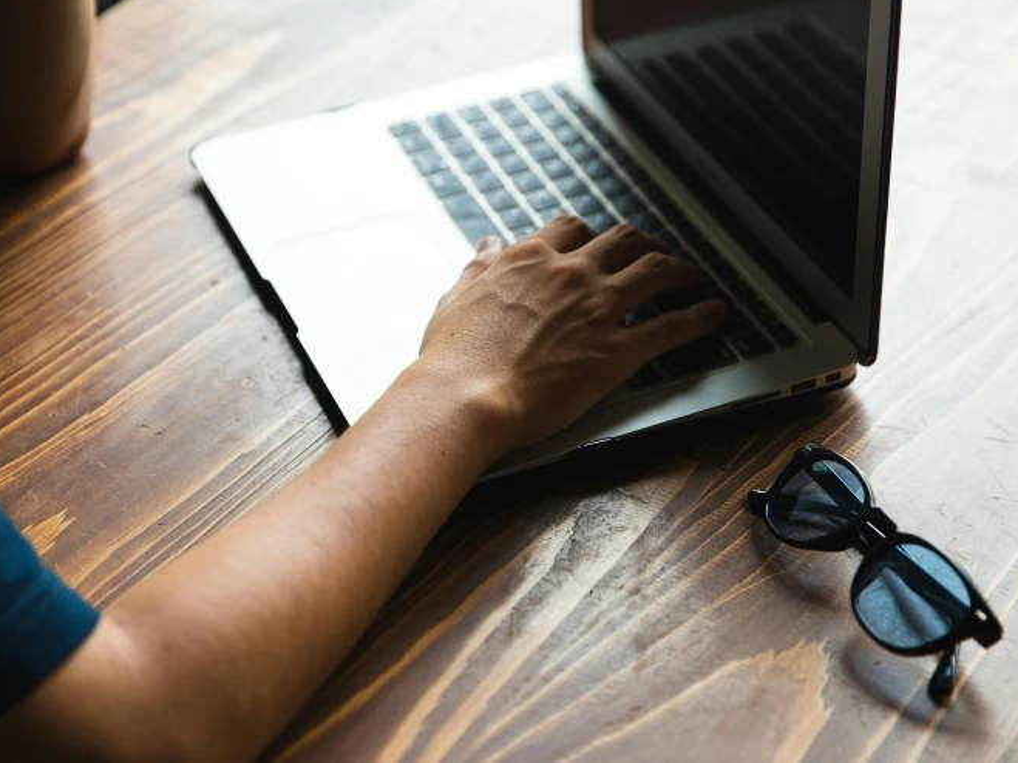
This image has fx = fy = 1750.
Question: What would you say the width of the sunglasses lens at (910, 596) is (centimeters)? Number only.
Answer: 4.9

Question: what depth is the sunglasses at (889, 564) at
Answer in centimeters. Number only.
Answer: 73.6

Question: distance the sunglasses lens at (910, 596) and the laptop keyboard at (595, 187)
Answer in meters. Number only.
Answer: 0.321

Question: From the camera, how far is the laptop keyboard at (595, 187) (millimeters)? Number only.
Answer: 953

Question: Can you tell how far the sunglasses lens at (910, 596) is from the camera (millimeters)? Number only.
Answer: 724

